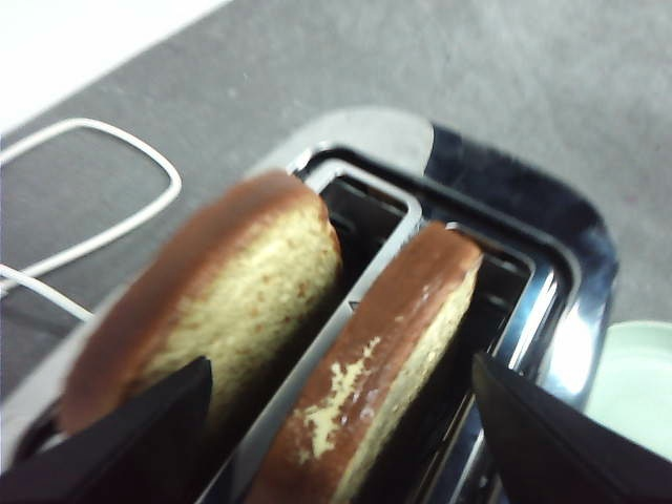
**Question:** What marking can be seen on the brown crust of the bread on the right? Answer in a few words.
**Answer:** A pale, ragged patch

**Question:** What's the camera depth reading for the bread at (384, 361)?
**Answer:** Its depth is about 4.6 inches.

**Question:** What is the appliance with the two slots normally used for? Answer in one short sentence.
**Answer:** It is used for toasting slices of bread.

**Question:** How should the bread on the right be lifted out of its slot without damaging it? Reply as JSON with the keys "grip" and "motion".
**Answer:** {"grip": "hold it gently by its two cut faces without squeezing hard", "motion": "pull it straight up out of the slot, keeping clear of the metal edges"}

